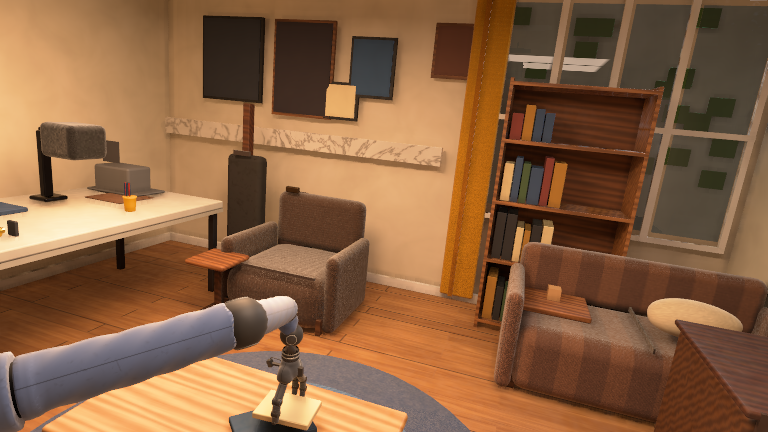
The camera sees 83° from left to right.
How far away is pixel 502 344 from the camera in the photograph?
2.621 metres

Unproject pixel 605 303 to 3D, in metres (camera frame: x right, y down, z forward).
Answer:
(1.514, 0.598, 2.992)

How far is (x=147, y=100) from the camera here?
433.5 cm

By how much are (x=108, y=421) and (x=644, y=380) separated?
8.334 feet

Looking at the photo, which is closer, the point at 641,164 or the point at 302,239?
the point at 641,164

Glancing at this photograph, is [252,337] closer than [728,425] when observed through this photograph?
Yes

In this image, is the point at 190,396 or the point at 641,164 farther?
the point at 641,164

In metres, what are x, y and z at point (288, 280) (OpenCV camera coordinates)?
(-0.675, 0.456, 3.095)

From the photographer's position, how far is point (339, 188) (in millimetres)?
4174

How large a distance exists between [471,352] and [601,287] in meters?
0.989

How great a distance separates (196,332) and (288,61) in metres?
3.545

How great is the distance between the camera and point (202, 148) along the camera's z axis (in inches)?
180.07

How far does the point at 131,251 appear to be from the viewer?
4386 millimetres

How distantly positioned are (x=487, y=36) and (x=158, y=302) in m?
3.281

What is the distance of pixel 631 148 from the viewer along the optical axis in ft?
10.506

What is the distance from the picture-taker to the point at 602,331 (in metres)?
2.622

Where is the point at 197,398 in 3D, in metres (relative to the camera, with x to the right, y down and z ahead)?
(-0.701, 0.685, 1.644)

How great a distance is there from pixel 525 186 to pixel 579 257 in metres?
0.617

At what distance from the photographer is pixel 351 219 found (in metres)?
3.590

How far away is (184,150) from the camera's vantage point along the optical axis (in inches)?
183.02

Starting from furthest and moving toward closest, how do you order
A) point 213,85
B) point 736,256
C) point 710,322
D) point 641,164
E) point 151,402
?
point 213,85
point 736,256
point 641,164
point 710,322
point 151,402

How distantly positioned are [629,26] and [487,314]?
239.9cm

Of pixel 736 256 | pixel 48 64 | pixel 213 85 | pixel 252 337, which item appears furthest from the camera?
pixel 213 85
